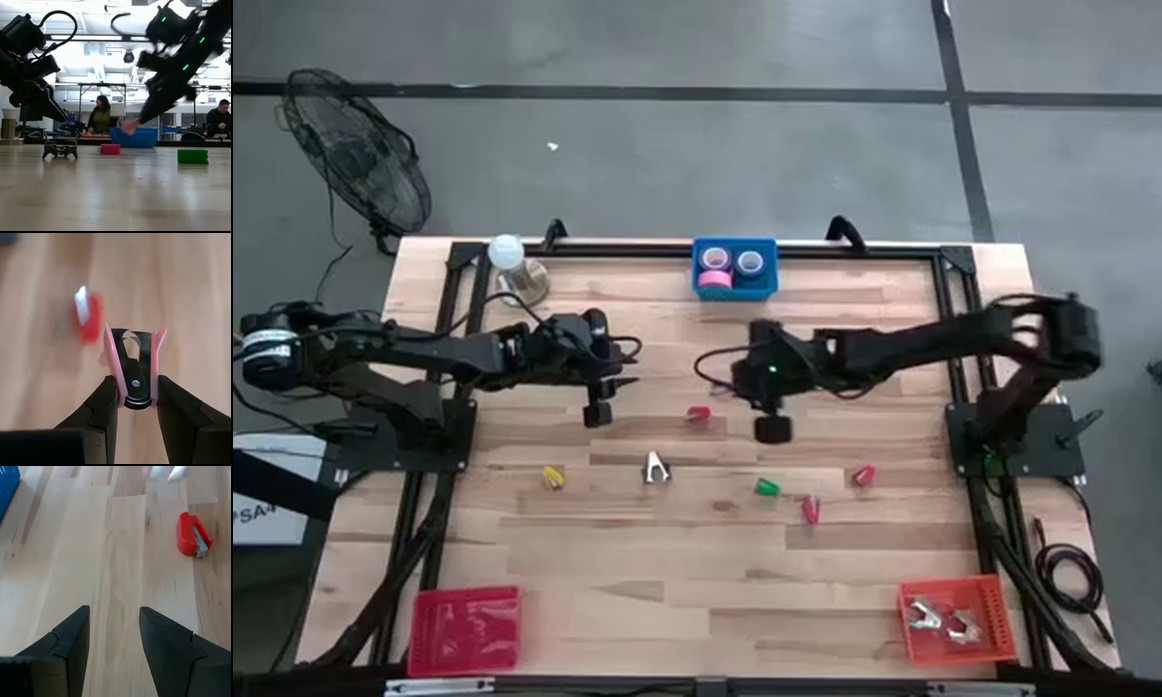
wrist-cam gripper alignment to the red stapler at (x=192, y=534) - Right: 8 cm and up: 3 cm.
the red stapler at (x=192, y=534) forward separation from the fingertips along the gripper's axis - 9 cm.
